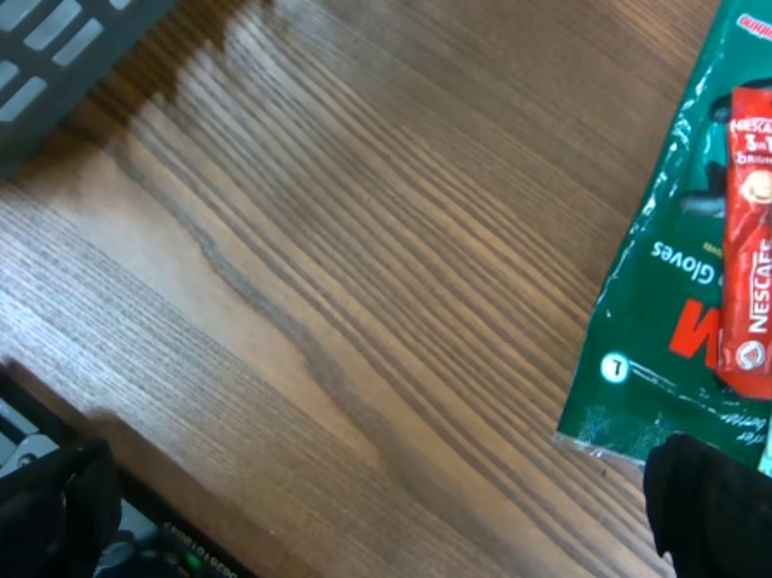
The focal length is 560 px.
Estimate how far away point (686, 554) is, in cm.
8.9
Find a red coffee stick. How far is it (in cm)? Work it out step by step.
Location: (760, 108)
Edges: (745, 396), (760, 90)
Apparent span = sqrt((760 - 745)**2 + (396 - 90)**2) = 306 px
Physical span ~ 15.5 cm
Depth = focal length * physical span / apparent span = 560 * 15.5 / 306 = 28.4 cm
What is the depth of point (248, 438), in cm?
29.6
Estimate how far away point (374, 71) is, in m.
0.303
